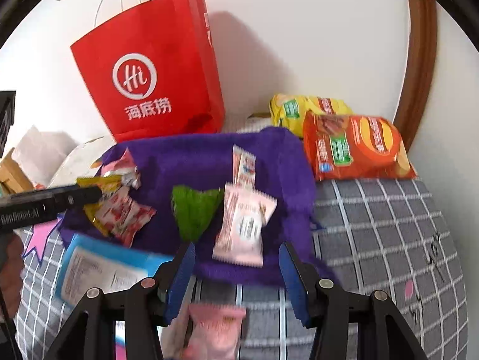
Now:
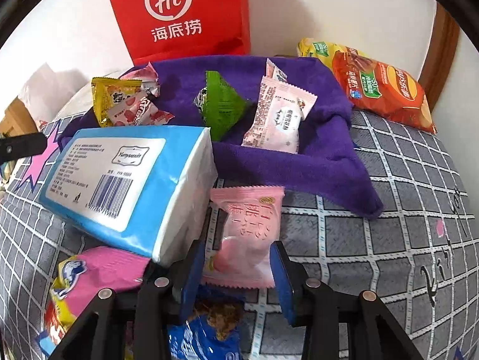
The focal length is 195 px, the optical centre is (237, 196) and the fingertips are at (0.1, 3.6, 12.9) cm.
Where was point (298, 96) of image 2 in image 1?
[260, 201]
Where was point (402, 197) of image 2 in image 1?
[365, 274]
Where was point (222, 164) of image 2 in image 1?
[197, 272]
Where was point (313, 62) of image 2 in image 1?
[283, 135]
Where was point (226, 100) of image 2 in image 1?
[194, 213]
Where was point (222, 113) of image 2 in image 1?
[192, 225]
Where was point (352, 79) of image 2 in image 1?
[321, 150]
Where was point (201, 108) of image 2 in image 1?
[175, 218]
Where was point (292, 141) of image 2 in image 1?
[255, 246]
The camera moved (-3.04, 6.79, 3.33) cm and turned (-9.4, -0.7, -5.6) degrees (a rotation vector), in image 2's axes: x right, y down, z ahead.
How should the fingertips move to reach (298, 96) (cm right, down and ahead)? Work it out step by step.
Same point in image 1: (260, 201)
Lens distortion: too large to triangulate
Estimated depth ≈ 15.4 cm
Right of the camera ≈ 5.6 cm
Down from the camera ≈ -9.1 cm
From the fingertips = (right, down, depth) - fingertips = (5.6, -9.1, 15.4) - (0.1, 3.6, 12.9) = (5.5, -12.7, 2.5) cm
Between the fingers? no
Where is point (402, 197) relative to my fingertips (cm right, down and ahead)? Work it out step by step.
Same point in image 1: (365, 274)
Lens distortion: too large to triangulate
Estimated depth ≈ 14.2 cm
Right of the camera ≈ 16.5 cm
Down from the camera ≈ 0.1 cm
From the fingertips = (right, down, depth) - fingertips = (16.5, 0.1, 14.2) - (0.1, 3.6, 12.9) = (16.4, -3.5, 1.3) cm
Between the fingers? no
